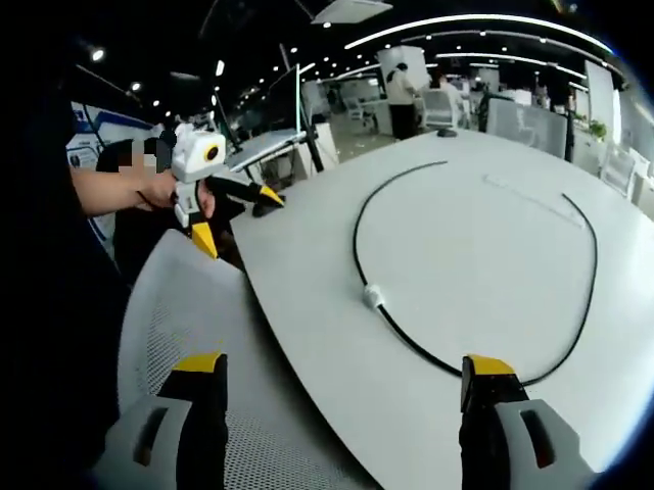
Between the spot at (401,271) and the gland at (374,296), the distance is 66 millimetres.
Of the gland at (374,296) and the spot at (358,424), the more remote from the camera is the gland at (374,296).
From the camera's viewpoint, the closer of the spot at (326,84) and the spot at (401,271) is the spot at (401,271).
